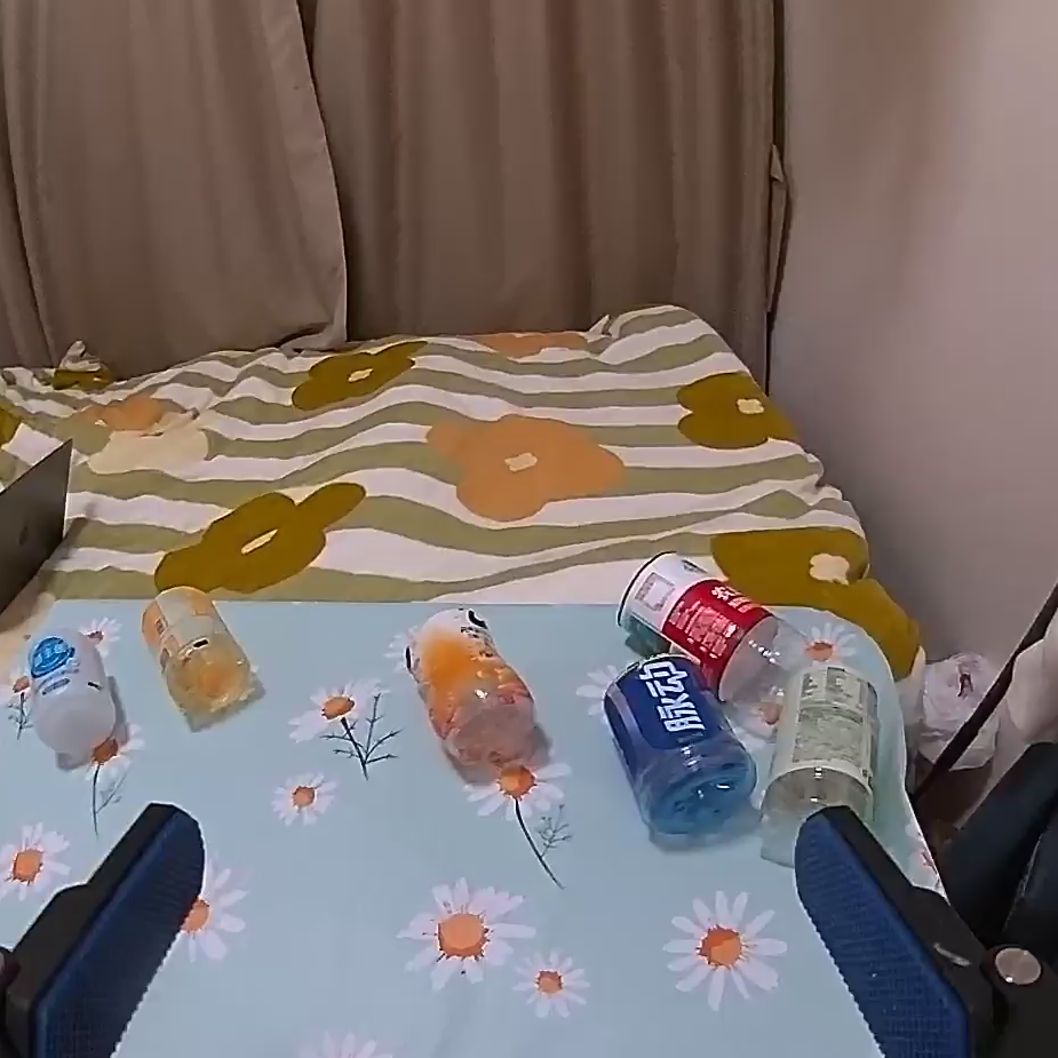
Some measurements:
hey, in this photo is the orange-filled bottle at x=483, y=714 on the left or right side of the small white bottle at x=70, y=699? right
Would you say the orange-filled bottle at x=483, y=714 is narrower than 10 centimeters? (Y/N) Y
